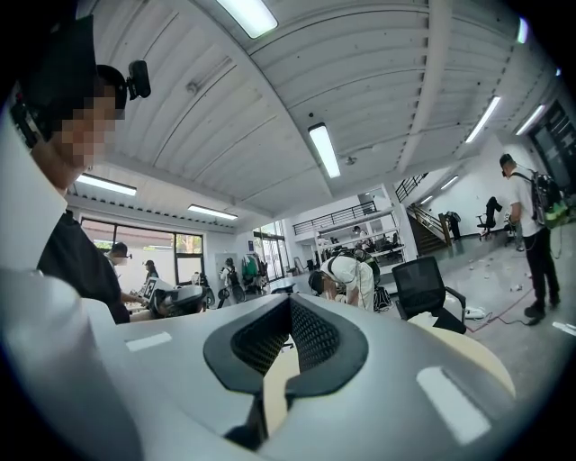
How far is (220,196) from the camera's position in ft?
8.612

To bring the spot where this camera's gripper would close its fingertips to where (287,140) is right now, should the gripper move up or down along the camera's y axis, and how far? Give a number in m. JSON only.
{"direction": "up", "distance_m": 1.303}

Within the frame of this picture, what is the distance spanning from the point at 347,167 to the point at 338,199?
1.056 metres

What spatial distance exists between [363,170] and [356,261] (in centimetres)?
238.3

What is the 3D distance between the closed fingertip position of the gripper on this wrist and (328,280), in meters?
1.425

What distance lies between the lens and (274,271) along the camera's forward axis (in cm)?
577.6

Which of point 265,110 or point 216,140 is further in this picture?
point 216,140

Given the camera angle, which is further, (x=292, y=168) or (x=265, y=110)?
(x=292, y=168)

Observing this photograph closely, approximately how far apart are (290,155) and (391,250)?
8.648ft

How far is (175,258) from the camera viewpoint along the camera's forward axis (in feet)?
10.502

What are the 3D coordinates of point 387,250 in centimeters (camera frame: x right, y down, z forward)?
(201.5, 46.9, 242.0)

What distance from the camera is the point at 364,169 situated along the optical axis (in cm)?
275.8

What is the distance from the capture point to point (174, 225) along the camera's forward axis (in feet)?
10.374

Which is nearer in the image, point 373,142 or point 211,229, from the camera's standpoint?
point 373,142

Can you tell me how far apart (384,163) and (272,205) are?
10.076 ft

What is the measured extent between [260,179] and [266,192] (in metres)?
0.526

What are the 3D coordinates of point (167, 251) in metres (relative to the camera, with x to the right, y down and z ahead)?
(-3.443, 0.672, 3.054)

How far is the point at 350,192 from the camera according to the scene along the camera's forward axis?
3383 mm

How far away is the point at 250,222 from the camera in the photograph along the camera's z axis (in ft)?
15.323

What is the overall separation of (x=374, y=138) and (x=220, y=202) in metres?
3.192

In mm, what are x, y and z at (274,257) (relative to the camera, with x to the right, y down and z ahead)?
(-646, 1335, 5921)

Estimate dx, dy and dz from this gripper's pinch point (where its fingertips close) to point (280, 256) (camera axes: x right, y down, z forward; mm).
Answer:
(-410, 1235, 5989)

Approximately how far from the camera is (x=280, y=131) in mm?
1553

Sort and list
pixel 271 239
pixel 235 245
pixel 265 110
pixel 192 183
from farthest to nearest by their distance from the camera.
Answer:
1. pixel 271 239
2. pixel 235 245
3. pixel 192 183
4. pixel 265 110

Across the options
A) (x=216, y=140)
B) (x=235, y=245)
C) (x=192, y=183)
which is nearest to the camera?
(x=216, y=140)

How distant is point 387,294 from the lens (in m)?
2.055

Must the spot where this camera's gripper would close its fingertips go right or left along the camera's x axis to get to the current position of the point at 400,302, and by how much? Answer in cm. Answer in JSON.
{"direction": "right", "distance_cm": 106.5}
